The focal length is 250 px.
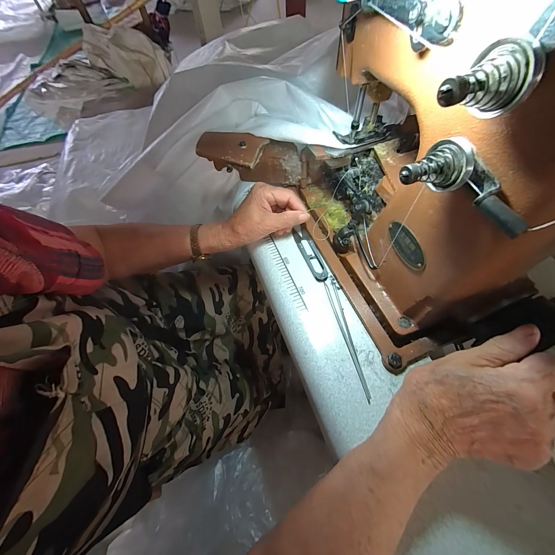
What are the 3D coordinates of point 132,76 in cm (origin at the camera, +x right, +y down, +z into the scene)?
(-80.7, -111.4, 138.4)

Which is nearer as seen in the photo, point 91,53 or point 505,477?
point 505,477

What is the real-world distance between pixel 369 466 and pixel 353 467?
0.015 metres

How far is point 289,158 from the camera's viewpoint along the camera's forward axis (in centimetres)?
36.5

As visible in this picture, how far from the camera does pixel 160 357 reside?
0.404 meters

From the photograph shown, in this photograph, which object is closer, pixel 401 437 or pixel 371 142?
pixel 401 437

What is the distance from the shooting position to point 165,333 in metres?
0.450

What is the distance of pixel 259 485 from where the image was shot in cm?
56.6

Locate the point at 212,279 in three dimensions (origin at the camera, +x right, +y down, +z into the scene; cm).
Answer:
(-13.9, 0.4, 53.0)

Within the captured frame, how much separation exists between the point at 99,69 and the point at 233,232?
5.542ft

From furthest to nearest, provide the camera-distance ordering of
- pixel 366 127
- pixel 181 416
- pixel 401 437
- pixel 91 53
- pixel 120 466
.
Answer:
1. pixel 91 53
2. pixel 181 416
3. pixel 366 127
4. pixel 120 466
5. pixel 401 437

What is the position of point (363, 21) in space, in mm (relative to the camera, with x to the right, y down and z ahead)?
(73, -217, 211)

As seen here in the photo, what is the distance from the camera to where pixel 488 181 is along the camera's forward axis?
0.491 feet

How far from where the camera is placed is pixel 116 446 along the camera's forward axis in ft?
0.737

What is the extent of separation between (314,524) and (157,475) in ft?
1.190

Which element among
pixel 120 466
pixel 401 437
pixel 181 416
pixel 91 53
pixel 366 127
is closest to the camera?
pixel 401 437

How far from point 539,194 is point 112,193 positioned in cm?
52.6

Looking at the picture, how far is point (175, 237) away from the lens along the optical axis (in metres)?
0.354

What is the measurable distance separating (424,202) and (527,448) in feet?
0.614

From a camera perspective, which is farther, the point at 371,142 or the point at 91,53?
the point at 91,53

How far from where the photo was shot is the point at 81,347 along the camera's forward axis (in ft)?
0.812

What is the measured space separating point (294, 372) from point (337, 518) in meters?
0.709

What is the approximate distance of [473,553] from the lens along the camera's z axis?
0.198m
